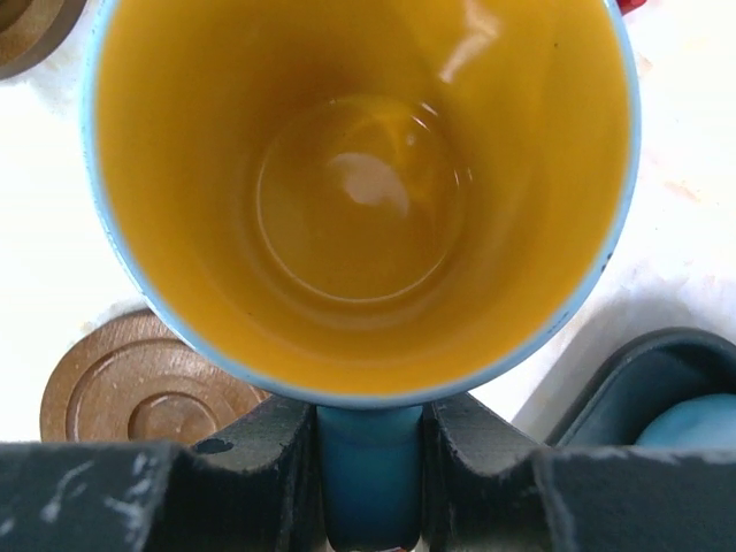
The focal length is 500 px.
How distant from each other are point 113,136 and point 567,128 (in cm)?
8.1

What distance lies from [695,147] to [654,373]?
0.100m

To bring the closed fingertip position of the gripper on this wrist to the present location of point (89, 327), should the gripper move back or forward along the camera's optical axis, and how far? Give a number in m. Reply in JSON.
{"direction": "forward", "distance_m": 0.066}

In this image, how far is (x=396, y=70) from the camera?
12.8 centimetres

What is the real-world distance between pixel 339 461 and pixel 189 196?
0.062m

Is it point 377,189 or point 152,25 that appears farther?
point 377,189

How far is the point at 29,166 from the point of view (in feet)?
0.656

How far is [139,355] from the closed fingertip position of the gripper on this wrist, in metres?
0.114

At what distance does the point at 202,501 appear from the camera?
0.043 metres

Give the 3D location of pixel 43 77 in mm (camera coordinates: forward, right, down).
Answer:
(193, -123, -75)

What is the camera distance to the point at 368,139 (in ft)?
0.465

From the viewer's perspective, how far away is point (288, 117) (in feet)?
0.450

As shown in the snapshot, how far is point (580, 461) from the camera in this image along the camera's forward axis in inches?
1.28

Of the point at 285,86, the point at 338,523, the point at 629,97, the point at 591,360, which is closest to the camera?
the point at 629,97

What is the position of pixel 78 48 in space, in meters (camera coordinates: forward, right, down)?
(0.191, -0.109, -0.086)

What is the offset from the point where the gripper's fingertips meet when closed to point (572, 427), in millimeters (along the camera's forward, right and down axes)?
(69, 89, 46)

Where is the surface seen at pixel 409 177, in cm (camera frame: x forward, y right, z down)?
(14.2, 1.2, -2.8)

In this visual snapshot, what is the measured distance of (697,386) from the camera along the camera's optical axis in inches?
8.69

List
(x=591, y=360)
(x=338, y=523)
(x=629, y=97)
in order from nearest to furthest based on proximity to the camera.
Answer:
(x=629, y=97) < (x=338, y=523) < (x=591, y=360)

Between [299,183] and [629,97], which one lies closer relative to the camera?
[629,97]

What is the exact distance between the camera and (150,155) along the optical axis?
92 millimetres

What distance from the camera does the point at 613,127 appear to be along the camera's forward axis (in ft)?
0.265

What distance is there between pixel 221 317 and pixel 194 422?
147 mm

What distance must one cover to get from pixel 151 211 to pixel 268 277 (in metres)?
0.042

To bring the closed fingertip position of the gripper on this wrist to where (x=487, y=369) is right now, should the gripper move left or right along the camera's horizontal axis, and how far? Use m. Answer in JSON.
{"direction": "right", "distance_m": 0.017}

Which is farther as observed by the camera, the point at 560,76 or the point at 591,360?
the point at 591,360
